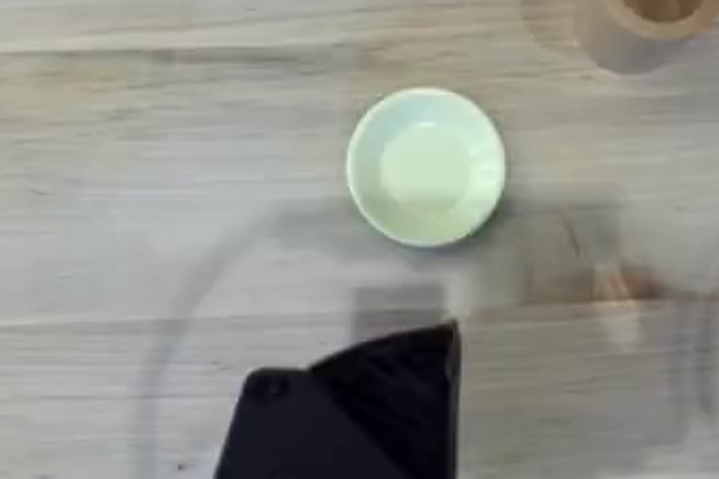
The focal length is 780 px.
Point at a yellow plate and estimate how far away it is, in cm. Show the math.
Location: (423, 153)
Endpoints: (348, 167), (505, 167)
Apparent span = 505 - 348 = 157 px
Real span: about 7.9 cm
Depth = focal length * real span / apparent span = 780 * 7.9 / 157 = 39.2 cm
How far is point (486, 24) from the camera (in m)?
0.404
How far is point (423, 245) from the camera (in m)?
0.392
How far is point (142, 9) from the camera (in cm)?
39.6
